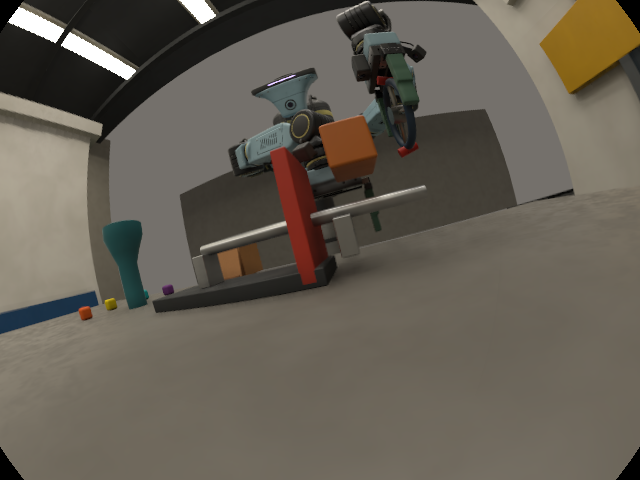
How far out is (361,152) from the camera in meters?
0.254

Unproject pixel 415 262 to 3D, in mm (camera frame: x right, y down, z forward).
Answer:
(109, 26, 247)

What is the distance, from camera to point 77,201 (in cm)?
118.9

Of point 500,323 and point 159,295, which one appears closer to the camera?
point 500,323

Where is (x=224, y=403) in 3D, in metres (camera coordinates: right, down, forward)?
(-0.037, 0.064, 0.068)

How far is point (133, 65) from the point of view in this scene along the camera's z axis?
2.758 meters

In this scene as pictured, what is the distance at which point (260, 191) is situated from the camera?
12035 mm

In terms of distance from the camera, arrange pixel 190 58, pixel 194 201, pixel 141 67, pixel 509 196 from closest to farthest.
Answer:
pixel 141 67 → pixel 190 58 → pixel 509 196 → pixel 194 201

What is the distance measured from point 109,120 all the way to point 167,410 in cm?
792.8

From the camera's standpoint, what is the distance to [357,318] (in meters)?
0.134

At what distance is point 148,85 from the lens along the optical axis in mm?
3665

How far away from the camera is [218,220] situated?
494.51 inches

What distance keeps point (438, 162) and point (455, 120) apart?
2987mm

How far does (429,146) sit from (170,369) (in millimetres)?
12861

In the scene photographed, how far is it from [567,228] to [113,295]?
7.932 m

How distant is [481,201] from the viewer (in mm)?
10077

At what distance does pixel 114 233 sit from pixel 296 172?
1.535 feet

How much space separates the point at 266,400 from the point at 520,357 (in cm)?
9.0

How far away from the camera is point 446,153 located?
10.284 m

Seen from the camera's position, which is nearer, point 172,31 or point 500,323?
point 500,323

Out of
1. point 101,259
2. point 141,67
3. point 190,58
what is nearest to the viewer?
point 141,67

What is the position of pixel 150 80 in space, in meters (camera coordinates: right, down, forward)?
(-4.142, -3.898, 3.547)

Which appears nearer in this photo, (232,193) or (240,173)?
(240,173)
